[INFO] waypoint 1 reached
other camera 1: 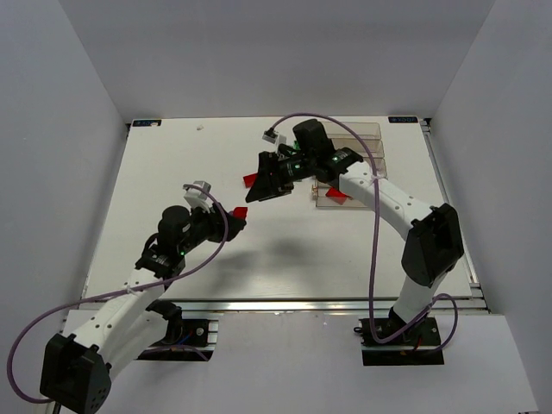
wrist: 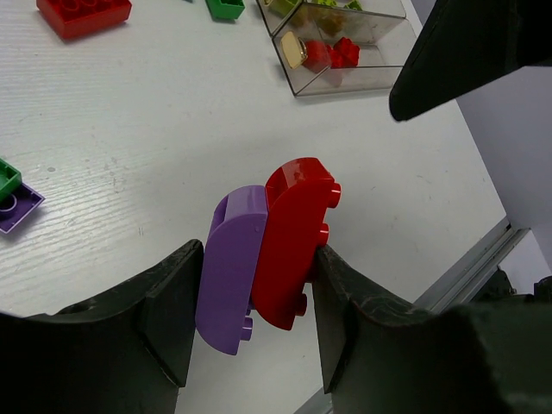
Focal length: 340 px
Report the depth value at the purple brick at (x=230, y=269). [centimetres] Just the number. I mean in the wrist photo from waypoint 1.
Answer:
12.0
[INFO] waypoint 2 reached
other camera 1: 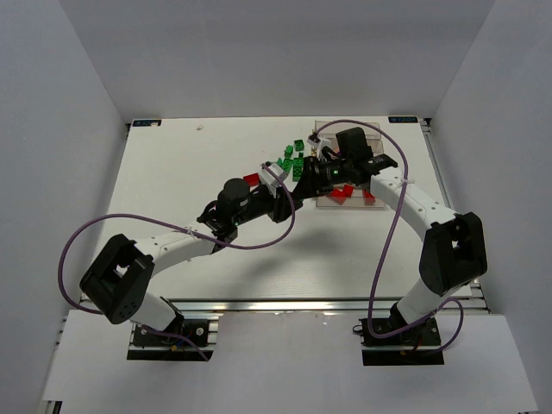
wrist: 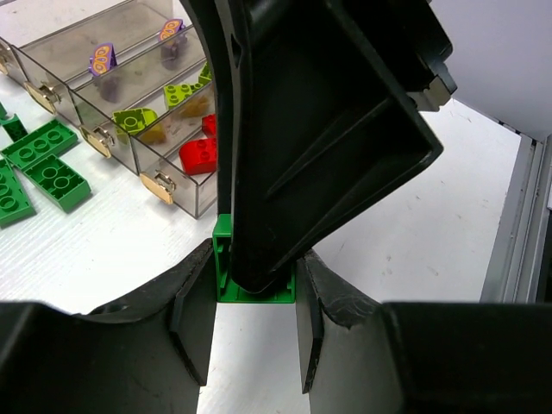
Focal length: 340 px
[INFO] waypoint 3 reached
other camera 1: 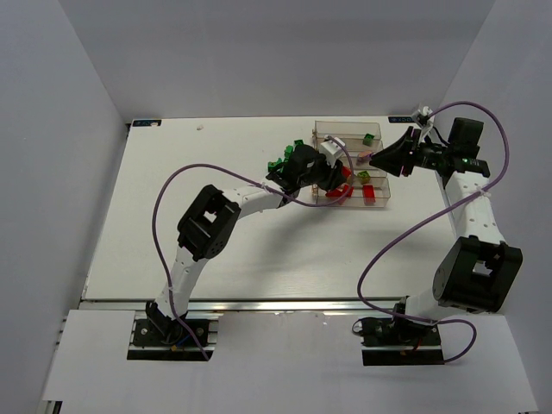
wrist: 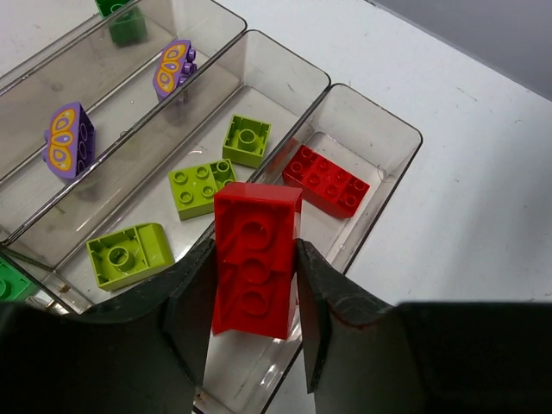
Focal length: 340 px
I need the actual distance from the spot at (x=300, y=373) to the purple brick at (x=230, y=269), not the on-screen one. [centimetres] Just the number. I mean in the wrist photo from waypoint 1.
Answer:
24.3
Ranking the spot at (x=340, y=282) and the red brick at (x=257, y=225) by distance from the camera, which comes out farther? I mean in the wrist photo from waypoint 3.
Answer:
red brick at (x=257, y=225)
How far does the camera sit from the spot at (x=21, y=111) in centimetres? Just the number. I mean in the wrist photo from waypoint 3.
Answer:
22.8
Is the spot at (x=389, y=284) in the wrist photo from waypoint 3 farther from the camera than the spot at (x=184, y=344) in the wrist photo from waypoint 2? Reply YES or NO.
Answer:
YES
